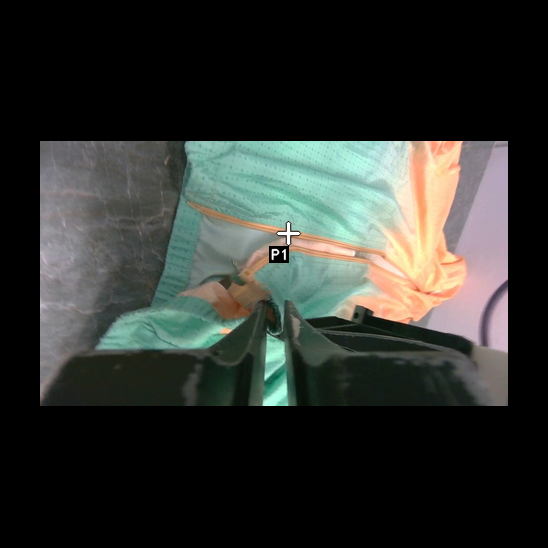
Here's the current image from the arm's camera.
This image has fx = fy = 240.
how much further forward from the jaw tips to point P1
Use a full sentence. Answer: The axial distance from the jaws to point P1 is 11.7cm.
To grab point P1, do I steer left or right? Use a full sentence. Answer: The lateral correction needed for point P1 is to the right.
